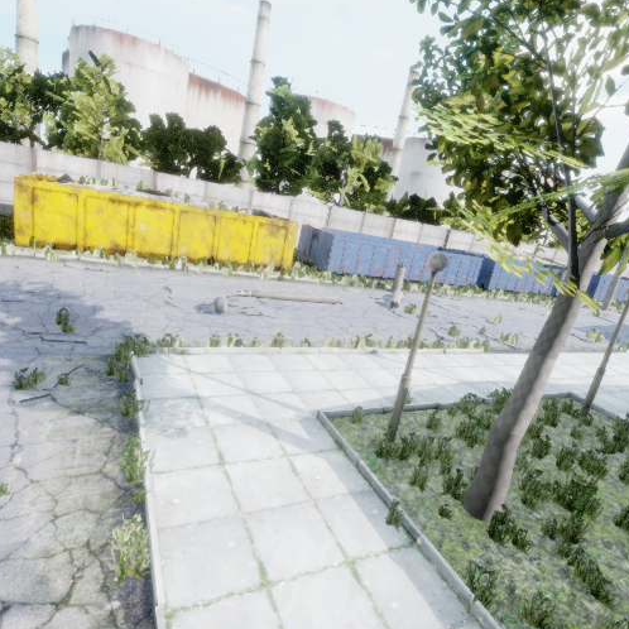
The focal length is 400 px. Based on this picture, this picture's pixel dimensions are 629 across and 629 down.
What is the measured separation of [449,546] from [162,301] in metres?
10.6

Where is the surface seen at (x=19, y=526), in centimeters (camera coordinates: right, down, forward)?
(-316, 227, 438)

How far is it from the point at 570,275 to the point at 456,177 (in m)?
1.96

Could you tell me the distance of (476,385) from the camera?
1072 centimetres

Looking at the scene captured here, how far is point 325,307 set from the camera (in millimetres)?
15809

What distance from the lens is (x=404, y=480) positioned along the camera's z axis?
20.6 feet

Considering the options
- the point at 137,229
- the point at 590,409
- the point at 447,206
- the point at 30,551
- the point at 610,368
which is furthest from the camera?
the point at 447,206

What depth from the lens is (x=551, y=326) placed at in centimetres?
509

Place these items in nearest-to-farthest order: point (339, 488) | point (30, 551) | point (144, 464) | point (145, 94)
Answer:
point (30, 551), point (144, 464), point (339, 488), point (145, 94)

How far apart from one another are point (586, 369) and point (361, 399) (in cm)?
1025

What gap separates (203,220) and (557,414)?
15.8 m

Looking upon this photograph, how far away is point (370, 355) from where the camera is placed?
11495 mm

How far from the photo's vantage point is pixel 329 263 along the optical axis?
2246 cm

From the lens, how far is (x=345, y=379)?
9579mm

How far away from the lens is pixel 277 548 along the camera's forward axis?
4664 millimetres

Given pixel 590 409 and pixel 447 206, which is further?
pixel 447 206

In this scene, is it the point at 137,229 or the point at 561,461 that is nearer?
the point at 561,461

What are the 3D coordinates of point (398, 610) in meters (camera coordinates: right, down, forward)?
(0.88, 3.09, 4.18)

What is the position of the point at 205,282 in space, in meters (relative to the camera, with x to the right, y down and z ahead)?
(-4.32, -1.28, 16.16)

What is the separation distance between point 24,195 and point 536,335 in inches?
860

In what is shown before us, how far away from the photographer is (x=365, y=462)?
6552mm

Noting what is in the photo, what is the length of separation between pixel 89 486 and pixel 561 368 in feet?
46.8

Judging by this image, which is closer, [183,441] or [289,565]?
[289,565]
